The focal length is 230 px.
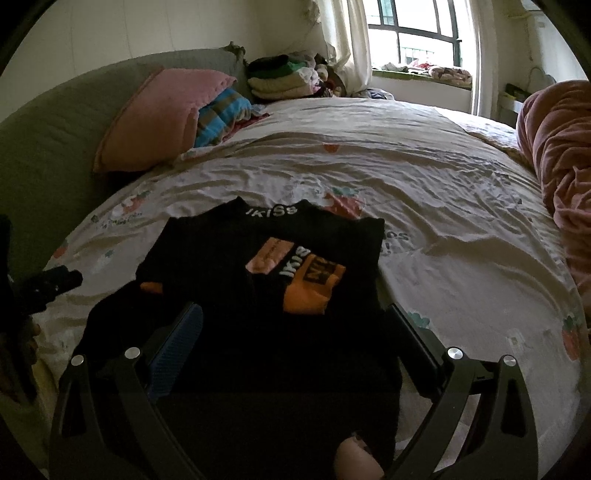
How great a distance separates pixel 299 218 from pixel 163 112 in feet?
2.188

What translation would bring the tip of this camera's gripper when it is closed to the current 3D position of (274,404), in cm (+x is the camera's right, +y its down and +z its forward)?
(-1.8, 10.5, 3.2)

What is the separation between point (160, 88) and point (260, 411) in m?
1.099

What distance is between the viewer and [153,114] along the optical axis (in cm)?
60.1

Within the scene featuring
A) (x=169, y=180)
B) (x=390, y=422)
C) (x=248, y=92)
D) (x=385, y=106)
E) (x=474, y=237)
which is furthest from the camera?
(x=248, y=92)

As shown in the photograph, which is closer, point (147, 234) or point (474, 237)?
point (474, 237)

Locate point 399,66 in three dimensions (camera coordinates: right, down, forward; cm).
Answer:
(124.1, -208.6, 185.1)

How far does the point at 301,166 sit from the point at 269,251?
29.9 cm

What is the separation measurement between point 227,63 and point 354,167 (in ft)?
5.028

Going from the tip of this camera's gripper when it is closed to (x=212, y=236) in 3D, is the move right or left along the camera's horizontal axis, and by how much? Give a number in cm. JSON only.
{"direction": "left", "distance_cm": 13.9}

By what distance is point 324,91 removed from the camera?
5.172ft

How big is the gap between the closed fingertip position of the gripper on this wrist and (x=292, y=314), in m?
0.116

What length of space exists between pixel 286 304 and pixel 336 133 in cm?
66.8

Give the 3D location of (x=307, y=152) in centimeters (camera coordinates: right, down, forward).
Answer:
(3.6, -24.6, 58.4)

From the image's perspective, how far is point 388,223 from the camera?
34.8cm

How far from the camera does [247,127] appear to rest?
95.2 cm

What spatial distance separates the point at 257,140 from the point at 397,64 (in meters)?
2.568

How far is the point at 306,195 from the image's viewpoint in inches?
17.51

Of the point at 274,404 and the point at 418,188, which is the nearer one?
the point at 274,404

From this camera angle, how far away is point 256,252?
32.3 centimetres

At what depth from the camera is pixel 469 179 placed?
1.338 ft

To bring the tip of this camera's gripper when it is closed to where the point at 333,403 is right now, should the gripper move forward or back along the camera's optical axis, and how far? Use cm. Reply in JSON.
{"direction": "forward", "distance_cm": 2.9}

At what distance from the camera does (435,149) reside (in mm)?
529

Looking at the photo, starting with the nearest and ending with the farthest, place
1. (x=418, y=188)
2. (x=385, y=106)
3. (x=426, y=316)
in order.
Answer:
(x=426, y=316), (x=418, y=188), (x=385, y=106)

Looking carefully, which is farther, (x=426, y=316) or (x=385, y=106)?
(x=385, y=106)

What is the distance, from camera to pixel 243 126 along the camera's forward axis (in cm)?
96.6

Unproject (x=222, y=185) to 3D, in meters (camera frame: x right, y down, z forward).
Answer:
(-0.174, -0.140, 0.523)
